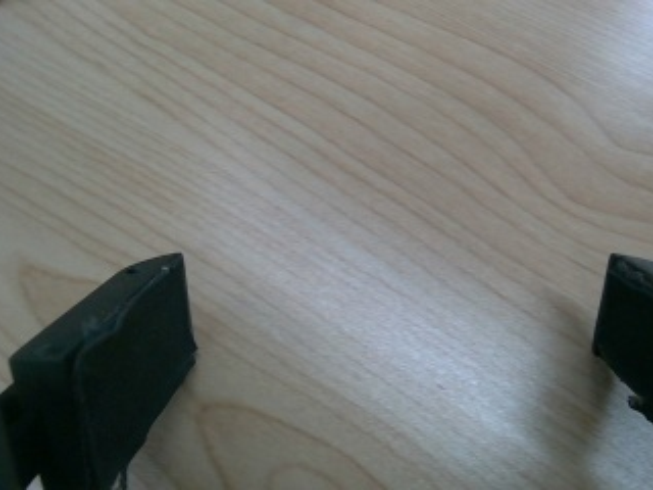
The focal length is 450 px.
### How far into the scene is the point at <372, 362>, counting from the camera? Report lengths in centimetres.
around 10 cm

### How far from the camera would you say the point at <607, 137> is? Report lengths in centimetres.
around 12 cm

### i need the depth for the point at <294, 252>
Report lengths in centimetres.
around 11 cm

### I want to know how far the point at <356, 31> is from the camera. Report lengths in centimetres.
around 14 cm

